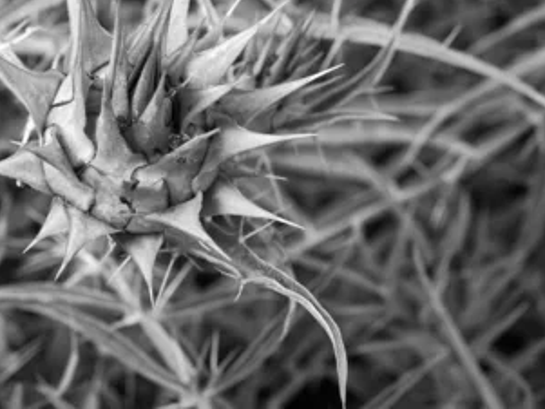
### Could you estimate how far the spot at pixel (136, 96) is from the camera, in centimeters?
37.6 cm

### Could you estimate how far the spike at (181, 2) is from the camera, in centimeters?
39.1 cm

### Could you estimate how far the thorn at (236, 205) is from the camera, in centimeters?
38.1 cm

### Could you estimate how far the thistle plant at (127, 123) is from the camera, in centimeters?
38.2 cm

